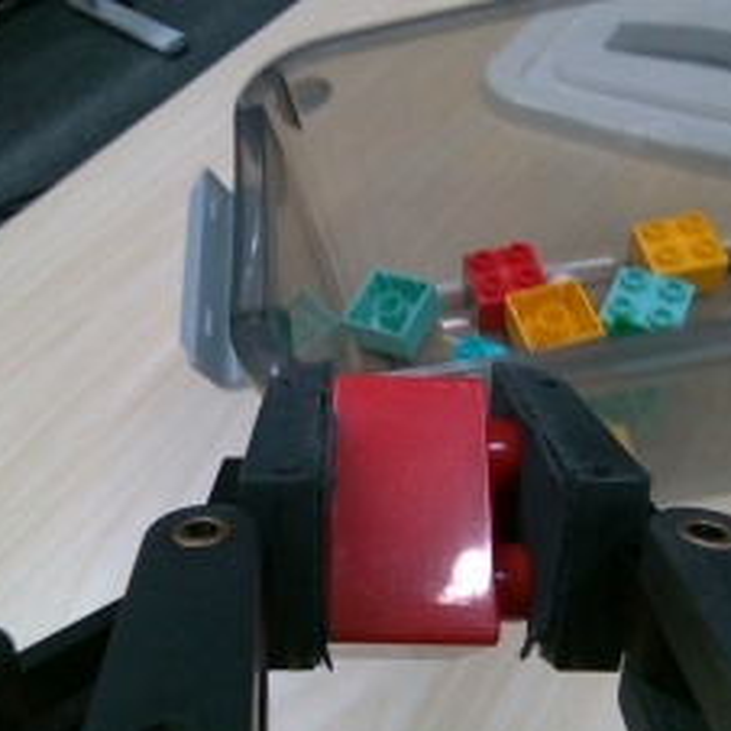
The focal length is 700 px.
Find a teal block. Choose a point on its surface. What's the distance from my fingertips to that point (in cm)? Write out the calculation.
Where the fingertips would meet: pixel (412, 435), depth ≈ 11.4 cm
Teal block: pixel (392, 312), depth ≈ 31.6 cm
Forward = object depth − fingertip depth = 31.6 − 11.4 = 20.2 cm
Right of the fingertips ≈ 0.9 cm
Down from the fingertips ≈ -4.2 cm
Total distance = √(forward² + right² + down²) = √(20.2² + 0.9² + (-4.2)²) = 20.7 cm
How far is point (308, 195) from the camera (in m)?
0.278
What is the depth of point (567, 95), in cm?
27.5
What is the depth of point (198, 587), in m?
0.062
